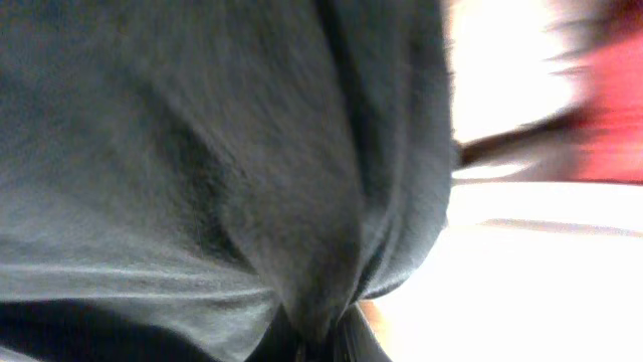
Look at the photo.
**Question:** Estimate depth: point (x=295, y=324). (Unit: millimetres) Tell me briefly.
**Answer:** The distance from the camera to point (x=295, y=324) is 67 millimetres.

